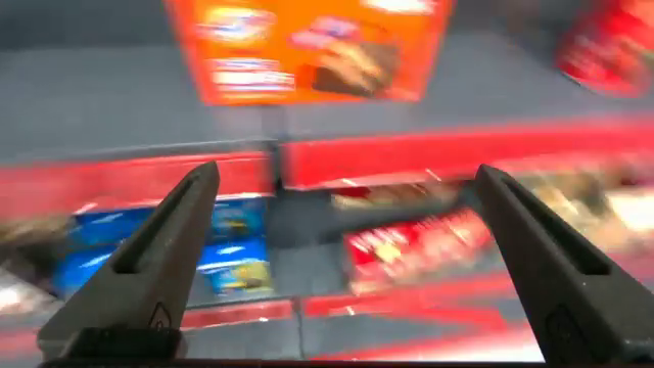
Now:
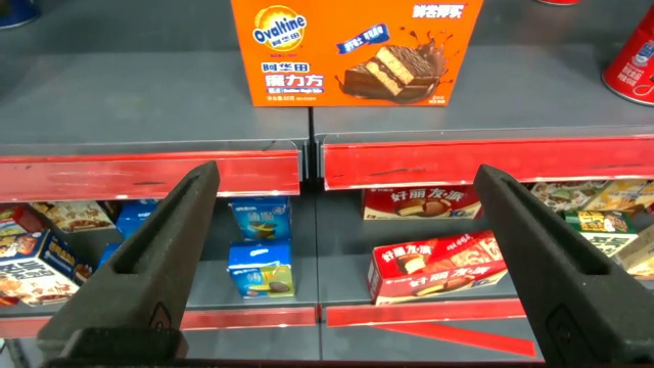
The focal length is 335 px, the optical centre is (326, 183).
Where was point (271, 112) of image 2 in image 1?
[229, 112]
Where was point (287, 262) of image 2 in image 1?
[261, 257]
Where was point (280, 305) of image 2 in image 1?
[256, 299]
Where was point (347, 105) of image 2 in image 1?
[312, 102]
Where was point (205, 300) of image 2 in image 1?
hidden
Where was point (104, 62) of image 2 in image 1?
[42, 60]
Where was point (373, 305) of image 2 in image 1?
[350, 292]
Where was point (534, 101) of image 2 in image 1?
[503, 92]
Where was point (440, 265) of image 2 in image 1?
[414, 249]
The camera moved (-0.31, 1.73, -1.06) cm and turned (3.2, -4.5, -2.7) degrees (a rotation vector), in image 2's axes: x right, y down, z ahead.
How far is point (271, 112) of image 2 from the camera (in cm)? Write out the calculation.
In image 1: (229, 112)
Lens distortion: small
With the camera's turn undone = (229, 112) rotated by (-3.2, 4.5, 2.7) degrees = (261, 129)
Shift in y = 129 - 112 = 17 px
Pixels from centre = 129 - 183 = -54 px
Depth = (focal length · move down - pixels from centre · move ahead) / shift = (335 · 1.73 - (-54) · (-1.06)) / 17 = (579.55 - 57.24) / 17 = 522.31 / 17 = 30.7 cm
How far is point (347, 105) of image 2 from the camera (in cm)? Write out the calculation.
In image 1: (312, 102)
Lens distortion: small
With the camera's turn undone = (312, 102) rotated by (-3.2, 4.5, 2.7) degrees = (342, 122)
Shift in y = 122 - 105 = 17 px
Pixels from centre = 122 - 183 = -61 px
Depth = (focal length · move down - pixels from centre · move ahead) / shift = (335 · 1.73 - (-61) · (-1.06)) / 17 = (579.55 - 64.66) / 17 = 514.89 / 17 = 30.3 cm
